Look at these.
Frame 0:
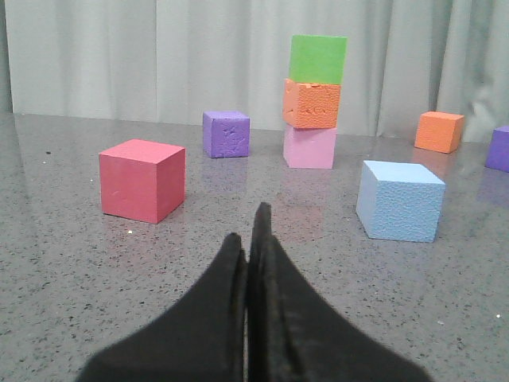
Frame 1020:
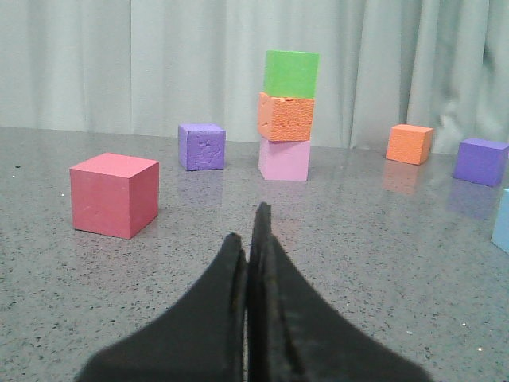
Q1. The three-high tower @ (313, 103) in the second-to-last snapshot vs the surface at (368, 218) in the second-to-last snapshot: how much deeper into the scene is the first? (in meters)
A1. 0.145

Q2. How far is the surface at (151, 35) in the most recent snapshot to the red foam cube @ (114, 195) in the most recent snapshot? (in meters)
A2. 0.474

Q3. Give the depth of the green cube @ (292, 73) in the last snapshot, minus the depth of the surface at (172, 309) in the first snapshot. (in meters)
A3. 0.442

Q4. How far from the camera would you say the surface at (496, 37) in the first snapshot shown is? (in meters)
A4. 0.723

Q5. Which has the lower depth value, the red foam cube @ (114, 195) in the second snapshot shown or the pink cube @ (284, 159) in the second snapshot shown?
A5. red foam cube

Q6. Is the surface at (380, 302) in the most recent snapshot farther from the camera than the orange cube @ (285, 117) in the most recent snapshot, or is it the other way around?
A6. orange cube @ (285, 117) in the most recent snapshot

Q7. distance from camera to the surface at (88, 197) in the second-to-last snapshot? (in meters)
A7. 0.418

